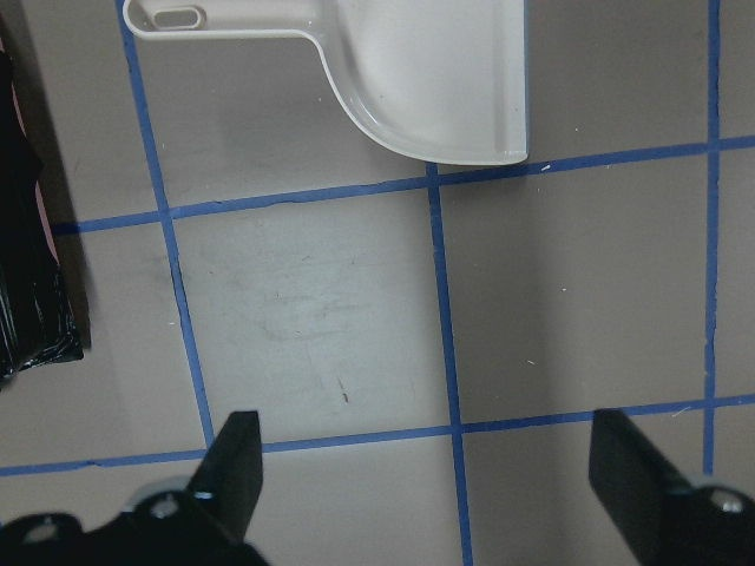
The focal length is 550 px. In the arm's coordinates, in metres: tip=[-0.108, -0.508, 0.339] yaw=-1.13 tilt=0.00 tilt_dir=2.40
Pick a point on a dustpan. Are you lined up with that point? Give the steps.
Dustpan: pixel (426, 73)
Where the gripper would land: (410, 246)
Offset right in the picture ≈ 0.015 m
Offset up in the picture ≈ 0.145 m
Picture right, in the arm's axes = (cos(yaw), sin(yaw)) = (cos(-1.13), sin(-1.13)) = (0.427, -0.904)
Picture up, in the arm's axes = (-sin(yaw), cos(yaw)) = (0.904, 0.427)
Move = offset right × picture right + offset up × picture up = 0.015 × (0.427, -0.904) + 0.145 × (0.904, 0.427) = (0.137, 0.048) m
Goal = tip + move = (-0.108, -0.508) + (0.137, 0.048) = (0.029, -0.460) m
Distance to move = √(0.137² + 0.048²) = 0.145 m
Lined up (within 0.02 m)? 0.145 ≥ 0.02, so no
